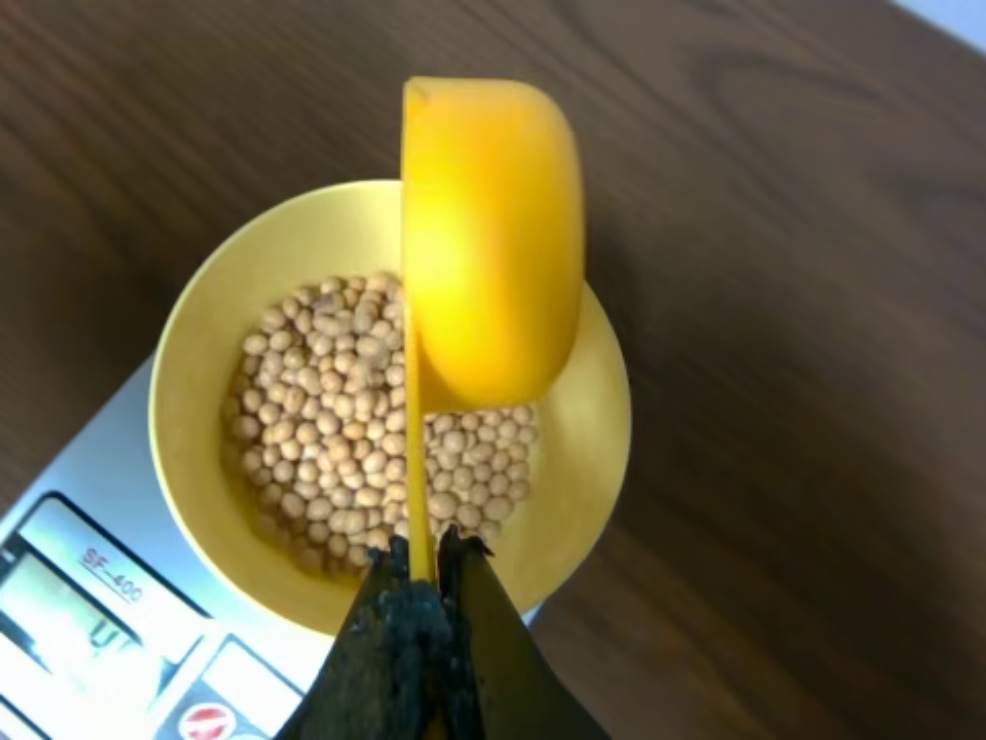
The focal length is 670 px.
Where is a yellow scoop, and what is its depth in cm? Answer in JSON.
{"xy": [489, 163], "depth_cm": 10.4}
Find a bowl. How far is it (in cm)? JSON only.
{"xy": [325, 235], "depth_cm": 19.0}
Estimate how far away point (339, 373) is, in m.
0.198
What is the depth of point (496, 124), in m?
0.107
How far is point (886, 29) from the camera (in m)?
0.337
